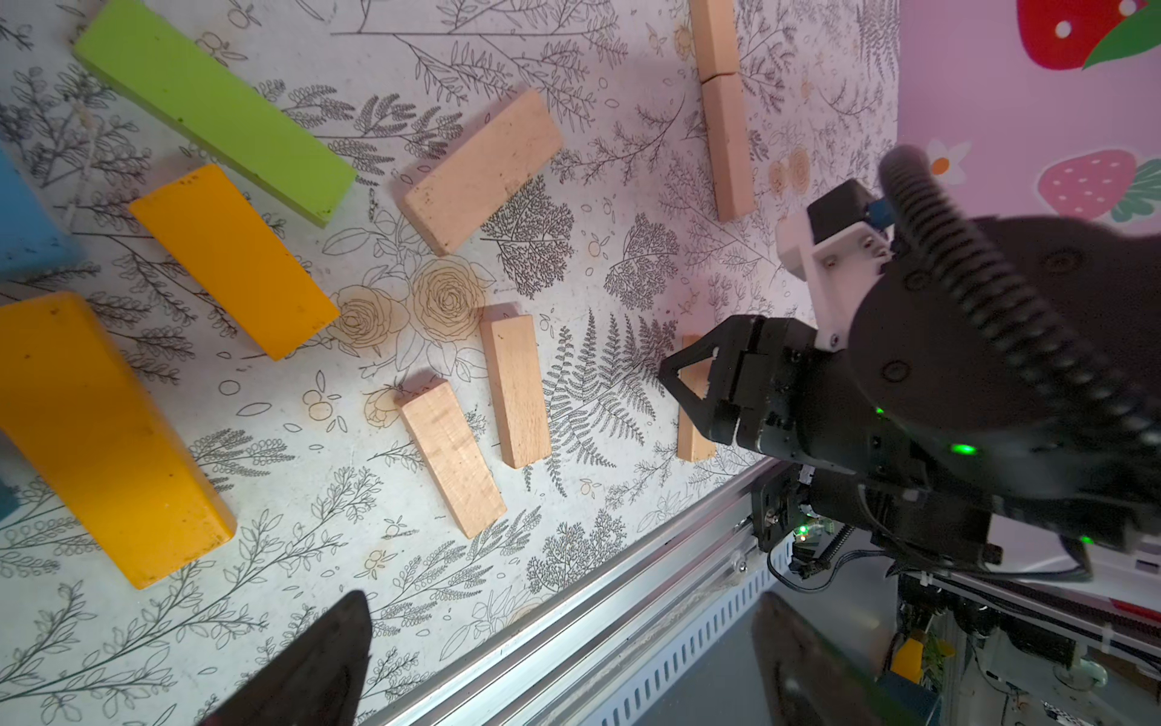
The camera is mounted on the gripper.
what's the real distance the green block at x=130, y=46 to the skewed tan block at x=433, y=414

Somewhere around 14.9cm.

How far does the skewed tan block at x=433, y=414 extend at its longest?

About 7.3cm.

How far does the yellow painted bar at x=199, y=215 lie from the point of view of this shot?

13.7cm or so.

